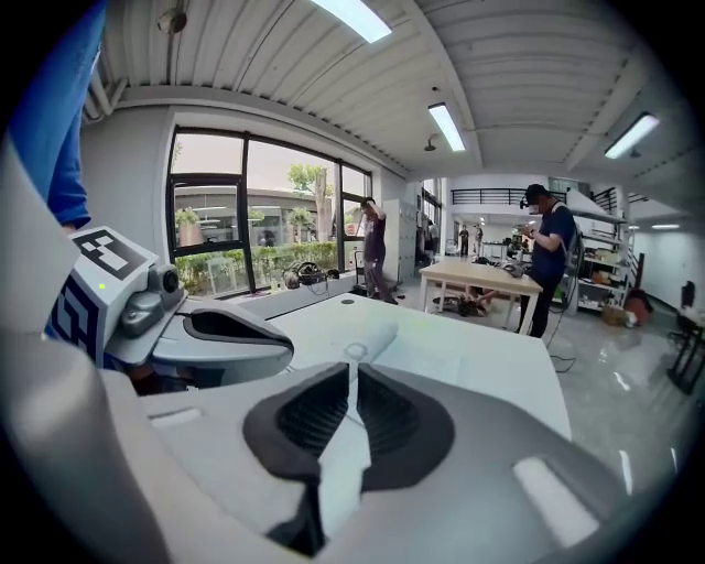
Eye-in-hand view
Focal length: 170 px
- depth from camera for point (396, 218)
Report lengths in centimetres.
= 319.0
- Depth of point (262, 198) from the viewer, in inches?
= 78.6
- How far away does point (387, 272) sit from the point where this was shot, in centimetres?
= 358.0
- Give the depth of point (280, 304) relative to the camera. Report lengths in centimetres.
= 214.0
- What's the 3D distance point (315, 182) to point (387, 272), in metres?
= 2.283
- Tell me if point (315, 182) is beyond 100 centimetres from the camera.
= Yes.
